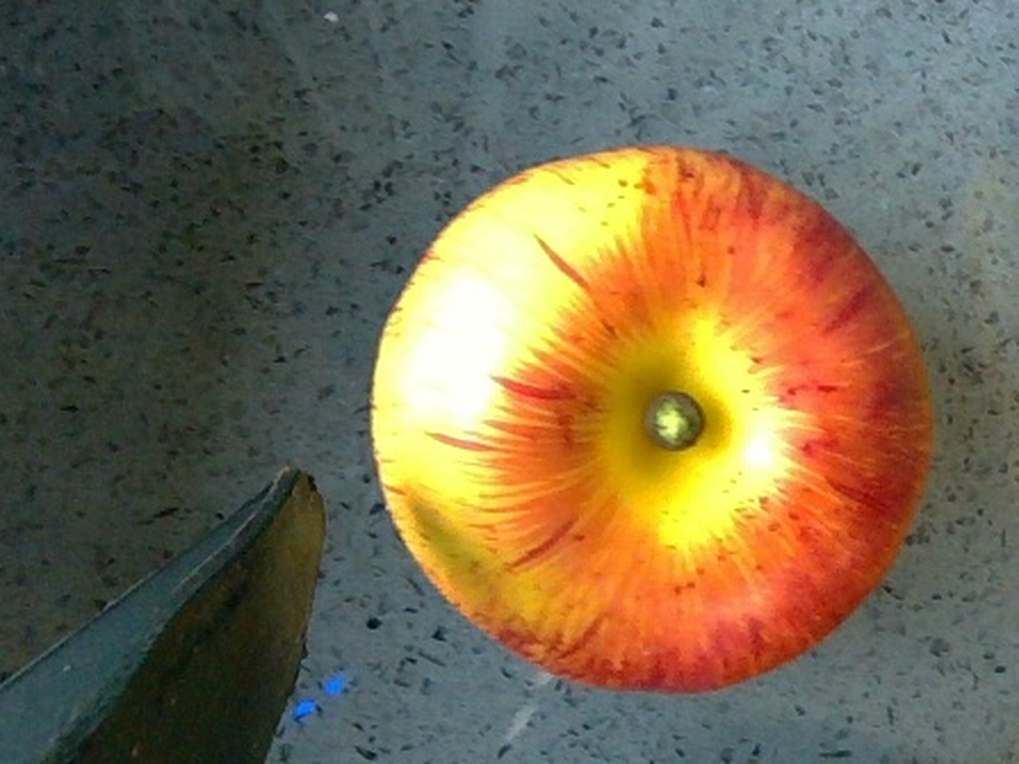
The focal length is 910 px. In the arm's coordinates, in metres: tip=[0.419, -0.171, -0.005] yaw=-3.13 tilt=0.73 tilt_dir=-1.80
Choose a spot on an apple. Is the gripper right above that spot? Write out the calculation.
Apple: pixel (650, 416)
Spot straight below the gripper: (676, 503)
Gap right in the image ≈ -0.003 m
Gap up in the image ≈ 0.010 m
Image right, in the arm's axes = (cos(yaw), sin(yaw)) = (cos(-3.13), sin(-3.13)) = (-1.000, -0.012)
Image up, in the arm's axes = (-sin(yaw), cos(yaw)) = (0.012, -1.000)
Move = gap right × image right + gap up × image up = -0.003 × (-1.000, -0.012) + 0.010 × (0.012, -1.000) = (0.003, -0.010) m
Target = tip + move = (0.419, -0.171) + (0.003, -0.010) = (0.422, -0.181) m
Length of the move = √(0.003² + (-0.010)²) = 0.010 m
Lined up (within 0.02 m)? 0.010 < 0.02, so yes
